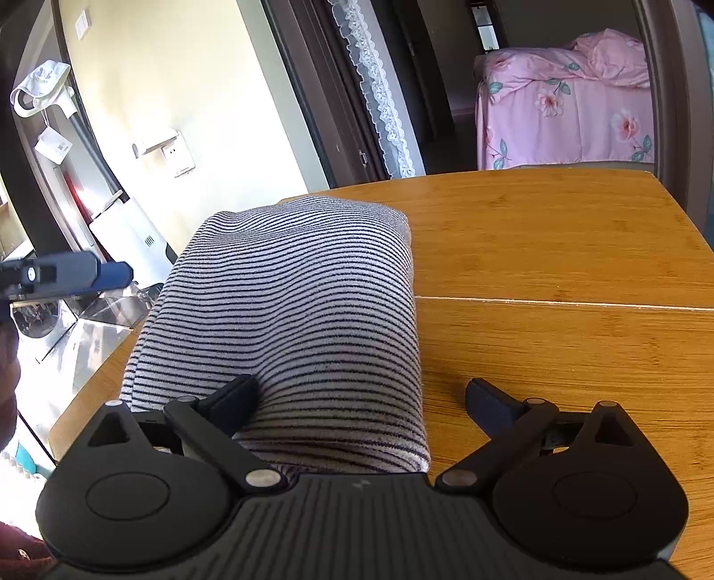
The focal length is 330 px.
- Find the distance between the point at (446,263) and the point at (537,133). Give it in cm.
= 104.0
- Compute the depth of the point at (164,159) in camera coordinates. Give it in cm.
= 74.8
- Would the point at (532,175) be more than 70 cm from the camera in this shot?
= no
- Hey, which is nearer the camera, the point at (537,133) or the point at (563,187)?
= point at (563,187)
- Let me know how far beyond the point at (313,566) the point at (446,263) sits along the viewing direction. Give it in cm.
= 22.1
- How far is the point at (560,102) from me, looking through this camera? Give it in cm.
= 83.4
- Checking: how far is the point at (532,175) from the point at (164,159)? Give it in cm.
= 88.7
- How distant is the point at (313,566) from the point at (560,102)? Give it in cm.
= 126.8
